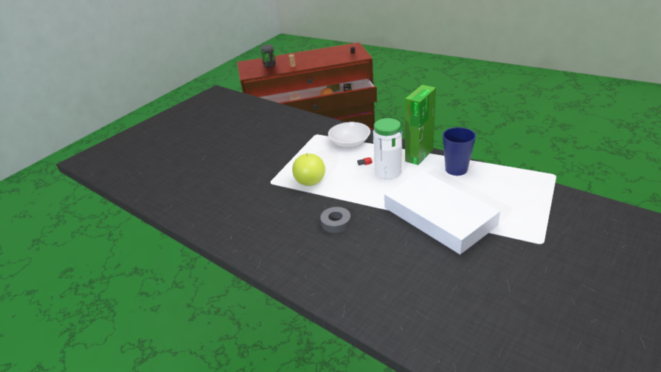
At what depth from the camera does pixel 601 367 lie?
73.0 cm

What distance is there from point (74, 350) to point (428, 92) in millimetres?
1590

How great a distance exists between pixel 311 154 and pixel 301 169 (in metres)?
0.050

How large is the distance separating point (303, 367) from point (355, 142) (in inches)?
33.27

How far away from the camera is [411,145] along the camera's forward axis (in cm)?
119.0

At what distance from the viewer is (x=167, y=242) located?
88.44 inches

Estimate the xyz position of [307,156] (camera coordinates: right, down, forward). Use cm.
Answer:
(-5.4, -7.2, 115.0)

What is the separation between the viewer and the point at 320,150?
130.9 cm

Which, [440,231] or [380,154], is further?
[380,154]

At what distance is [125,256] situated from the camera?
2.192 metres

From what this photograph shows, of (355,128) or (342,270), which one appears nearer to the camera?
(342,270)

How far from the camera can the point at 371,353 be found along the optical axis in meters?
0.804

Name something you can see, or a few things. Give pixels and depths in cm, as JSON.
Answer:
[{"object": "bowl", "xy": [349, 134], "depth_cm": 135.7}, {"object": "box", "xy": [442, 211], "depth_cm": 99.6}]

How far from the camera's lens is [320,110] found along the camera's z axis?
2510mm

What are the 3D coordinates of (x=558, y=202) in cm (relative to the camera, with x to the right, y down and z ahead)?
(49.8, 3.6, 105.0)

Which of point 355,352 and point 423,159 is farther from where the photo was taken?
point 355,352

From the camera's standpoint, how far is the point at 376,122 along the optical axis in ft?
3.690

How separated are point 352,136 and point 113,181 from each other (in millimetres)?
656
